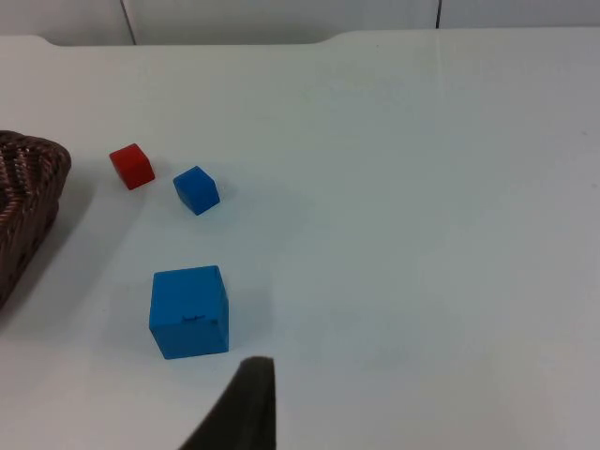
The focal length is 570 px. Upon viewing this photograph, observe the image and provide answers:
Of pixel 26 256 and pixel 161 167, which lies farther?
pixel 161 167

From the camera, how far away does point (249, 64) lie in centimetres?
70.3

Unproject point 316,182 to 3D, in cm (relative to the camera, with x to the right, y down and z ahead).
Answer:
(1.7, -5.8, 56.0)

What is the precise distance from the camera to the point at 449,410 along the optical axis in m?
0.401

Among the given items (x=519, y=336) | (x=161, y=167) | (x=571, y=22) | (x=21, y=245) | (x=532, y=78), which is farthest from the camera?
(x=571, y=22)

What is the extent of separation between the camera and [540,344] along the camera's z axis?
16.92 inches

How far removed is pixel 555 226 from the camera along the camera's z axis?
1.650 ft

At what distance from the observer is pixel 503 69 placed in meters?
0.660

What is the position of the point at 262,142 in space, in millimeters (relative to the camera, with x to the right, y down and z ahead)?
(-38, -105, 605)

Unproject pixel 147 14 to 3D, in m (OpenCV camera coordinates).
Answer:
(-0.194, -0.292, 0.742)

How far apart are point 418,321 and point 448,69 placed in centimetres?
35.0

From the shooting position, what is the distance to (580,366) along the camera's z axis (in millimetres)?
416

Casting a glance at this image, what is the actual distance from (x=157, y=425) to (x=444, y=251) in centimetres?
27.1

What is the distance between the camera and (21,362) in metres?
0.449

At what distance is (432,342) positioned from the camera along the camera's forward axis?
436 mm

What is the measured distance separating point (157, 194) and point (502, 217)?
0.326 metres

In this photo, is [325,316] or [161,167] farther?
[161,167]

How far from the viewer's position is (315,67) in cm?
68.8

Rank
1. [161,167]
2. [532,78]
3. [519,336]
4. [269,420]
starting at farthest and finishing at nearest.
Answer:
[532,78] > [161,167] > [519,336] > [269,420]

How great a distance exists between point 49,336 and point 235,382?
0.410 metres

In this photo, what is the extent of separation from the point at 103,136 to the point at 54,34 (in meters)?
0.247

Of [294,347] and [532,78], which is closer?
[294,347]

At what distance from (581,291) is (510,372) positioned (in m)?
0.099
